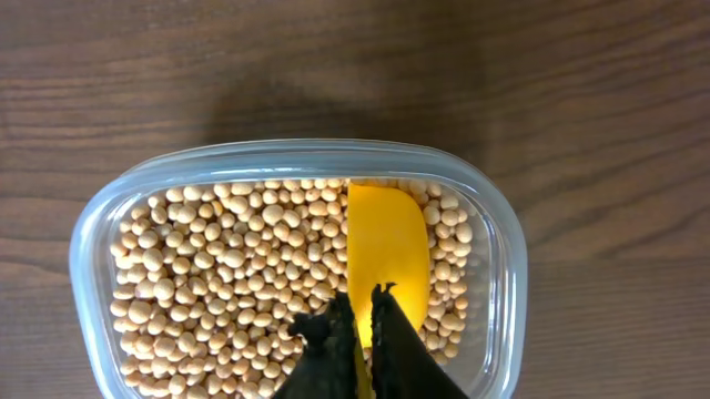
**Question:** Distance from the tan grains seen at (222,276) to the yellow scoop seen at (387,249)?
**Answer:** 6.4 cm.

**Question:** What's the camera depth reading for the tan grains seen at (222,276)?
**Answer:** 13.8 cm.

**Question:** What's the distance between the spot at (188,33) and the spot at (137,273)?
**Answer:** 11.8 cm.

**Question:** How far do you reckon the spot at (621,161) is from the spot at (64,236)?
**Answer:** 30.5 cm.

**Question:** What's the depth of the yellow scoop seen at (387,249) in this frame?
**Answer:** 12.8 cm.

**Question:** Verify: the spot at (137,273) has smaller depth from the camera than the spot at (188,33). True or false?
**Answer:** True.

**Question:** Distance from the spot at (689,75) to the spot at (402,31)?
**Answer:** 14.0 cm.

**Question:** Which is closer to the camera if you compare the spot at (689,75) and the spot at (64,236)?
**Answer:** The spot at (689,75).

